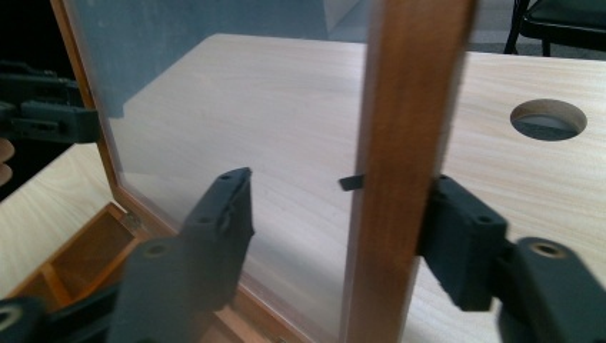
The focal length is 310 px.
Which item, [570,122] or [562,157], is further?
[570,122]

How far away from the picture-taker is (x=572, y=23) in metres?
0.664

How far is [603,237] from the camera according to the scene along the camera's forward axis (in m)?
0.188

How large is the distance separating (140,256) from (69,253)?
0.254 metres

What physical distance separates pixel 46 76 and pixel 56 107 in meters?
0.075

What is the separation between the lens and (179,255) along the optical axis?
0.064 metres

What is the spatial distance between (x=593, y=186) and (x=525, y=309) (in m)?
0.213

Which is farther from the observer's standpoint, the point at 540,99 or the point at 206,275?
the point at 540,99

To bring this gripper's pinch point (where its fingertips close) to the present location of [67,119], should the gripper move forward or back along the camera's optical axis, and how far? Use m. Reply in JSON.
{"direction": "forward", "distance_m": 0.086}

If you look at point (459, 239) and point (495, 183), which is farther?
point (495, 183)

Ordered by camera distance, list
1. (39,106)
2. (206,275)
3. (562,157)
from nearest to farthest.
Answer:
(206,275), (39,106), (562,157)

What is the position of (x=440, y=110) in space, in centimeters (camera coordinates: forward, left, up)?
(6.2, -2.8, 1.2)

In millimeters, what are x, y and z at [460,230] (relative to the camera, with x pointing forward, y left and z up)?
(73, -38, -14)

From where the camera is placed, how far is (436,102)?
0.202ft

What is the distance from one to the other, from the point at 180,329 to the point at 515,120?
1.019ft

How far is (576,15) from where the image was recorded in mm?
672

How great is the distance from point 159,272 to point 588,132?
1.000 ft

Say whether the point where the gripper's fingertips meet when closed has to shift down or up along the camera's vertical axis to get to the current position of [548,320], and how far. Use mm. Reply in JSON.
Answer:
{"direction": "down", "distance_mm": 19}

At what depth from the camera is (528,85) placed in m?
0.281

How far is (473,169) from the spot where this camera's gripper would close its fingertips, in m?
0.183

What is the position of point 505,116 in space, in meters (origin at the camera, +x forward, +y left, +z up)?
(0.267, -0.175, 0.047)

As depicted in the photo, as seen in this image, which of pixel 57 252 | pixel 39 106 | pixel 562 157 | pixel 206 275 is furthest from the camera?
pixel 57 252

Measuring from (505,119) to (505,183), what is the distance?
0.226 feet

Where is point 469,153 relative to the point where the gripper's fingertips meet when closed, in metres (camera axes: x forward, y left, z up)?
(0.142, -0.129, 0.021)

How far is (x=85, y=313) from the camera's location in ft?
0.202

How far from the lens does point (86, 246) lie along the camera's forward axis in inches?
10.34

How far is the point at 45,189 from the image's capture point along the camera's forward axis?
42.1 centimetres
